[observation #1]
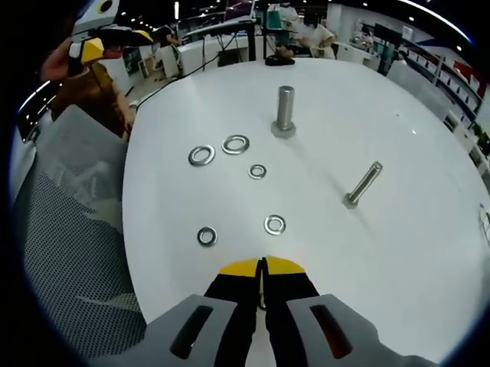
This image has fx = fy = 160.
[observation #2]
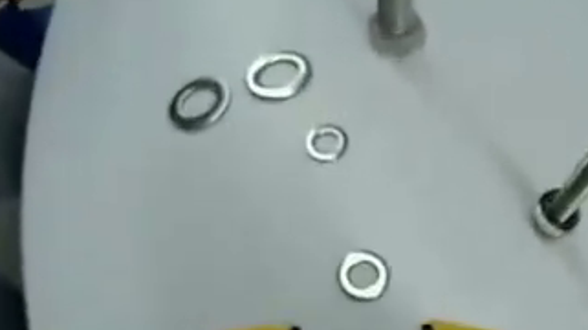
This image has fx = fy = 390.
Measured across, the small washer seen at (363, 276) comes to 0.7 inches.
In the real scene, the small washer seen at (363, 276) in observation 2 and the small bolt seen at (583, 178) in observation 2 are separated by 3.3 inches, point to point.
